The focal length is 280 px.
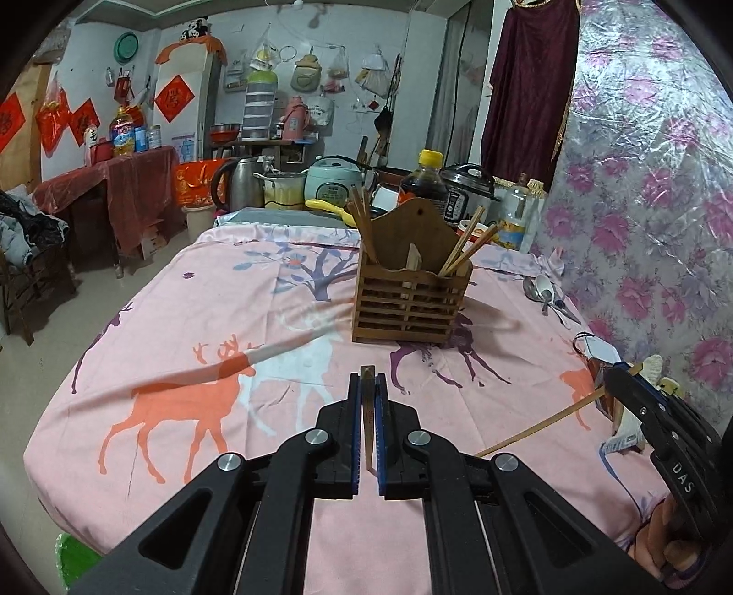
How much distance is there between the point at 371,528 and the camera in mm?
192

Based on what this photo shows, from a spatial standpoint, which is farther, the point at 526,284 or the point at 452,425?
the point at 526,284

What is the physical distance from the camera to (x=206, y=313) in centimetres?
39.2

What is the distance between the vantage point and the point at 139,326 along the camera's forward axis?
0.335 m

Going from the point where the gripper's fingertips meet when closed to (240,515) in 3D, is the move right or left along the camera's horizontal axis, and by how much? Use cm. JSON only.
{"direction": "left", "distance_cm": 3.3}

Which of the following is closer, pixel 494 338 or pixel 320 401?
pixel 320 401

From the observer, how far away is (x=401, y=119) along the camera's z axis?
6.362 feet

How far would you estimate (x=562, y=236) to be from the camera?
696 mm

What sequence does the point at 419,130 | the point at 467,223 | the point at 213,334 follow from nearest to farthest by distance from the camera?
the point at 213,334 < the point at 467,223 < the point at 419,130

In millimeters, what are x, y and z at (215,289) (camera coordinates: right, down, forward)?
(-272, -39, 448)

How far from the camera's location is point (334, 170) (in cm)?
91.2

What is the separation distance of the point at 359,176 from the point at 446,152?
1.545 metres

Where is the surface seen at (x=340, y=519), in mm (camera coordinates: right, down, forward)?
(-24, 181, 196)

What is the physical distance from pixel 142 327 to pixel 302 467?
0.430 m

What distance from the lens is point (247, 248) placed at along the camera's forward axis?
603 mm

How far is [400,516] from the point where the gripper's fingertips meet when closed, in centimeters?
17.0

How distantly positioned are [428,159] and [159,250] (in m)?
2.123

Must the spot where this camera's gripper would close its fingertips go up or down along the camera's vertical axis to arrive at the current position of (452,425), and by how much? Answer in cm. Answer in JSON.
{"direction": "down", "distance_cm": 9.8}

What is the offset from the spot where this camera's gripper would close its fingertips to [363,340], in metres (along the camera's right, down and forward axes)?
(-0.006, 0.006, 0.272)

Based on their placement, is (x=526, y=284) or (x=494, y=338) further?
(x=526, y=284)

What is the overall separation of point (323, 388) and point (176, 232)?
2286 millimetres

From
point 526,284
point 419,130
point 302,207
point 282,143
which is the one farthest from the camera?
point 419,130

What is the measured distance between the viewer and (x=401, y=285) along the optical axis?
36.4 cm

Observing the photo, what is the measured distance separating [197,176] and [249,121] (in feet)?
1.926

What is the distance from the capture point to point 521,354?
42.0 cm

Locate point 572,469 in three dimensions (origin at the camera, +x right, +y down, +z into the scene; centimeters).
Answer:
(25.5, 19.8, 24.1)

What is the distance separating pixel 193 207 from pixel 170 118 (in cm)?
97.5
